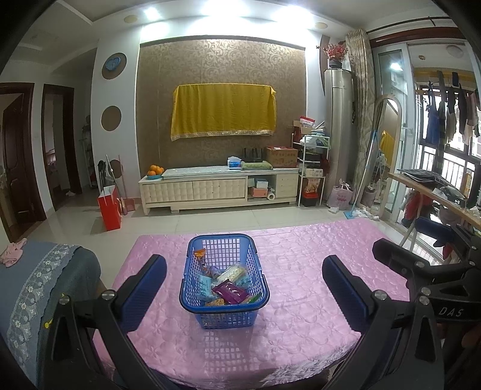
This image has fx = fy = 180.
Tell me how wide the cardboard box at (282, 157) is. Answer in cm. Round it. 24
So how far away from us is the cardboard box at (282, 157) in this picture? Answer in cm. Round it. 194
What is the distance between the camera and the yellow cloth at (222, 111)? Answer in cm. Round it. 183
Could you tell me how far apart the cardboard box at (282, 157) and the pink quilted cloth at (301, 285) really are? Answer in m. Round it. 1.64
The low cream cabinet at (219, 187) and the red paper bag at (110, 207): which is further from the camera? low cream cabinet
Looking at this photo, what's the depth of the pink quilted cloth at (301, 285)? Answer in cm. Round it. 50
